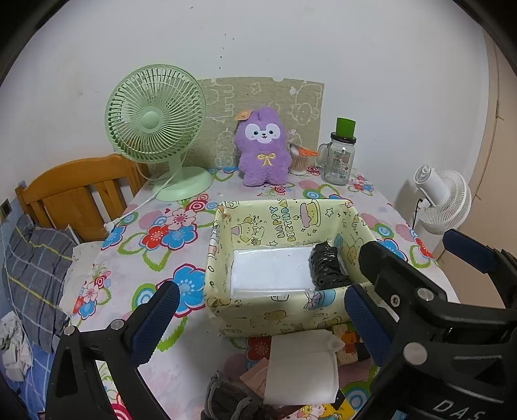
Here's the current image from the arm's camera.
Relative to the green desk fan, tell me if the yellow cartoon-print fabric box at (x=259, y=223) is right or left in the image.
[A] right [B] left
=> [A]
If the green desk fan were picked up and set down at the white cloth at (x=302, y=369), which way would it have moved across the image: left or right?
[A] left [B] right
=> [B]
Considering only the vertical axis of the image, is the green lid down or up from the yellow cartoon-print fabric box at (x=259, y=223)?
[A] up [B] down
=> [A]
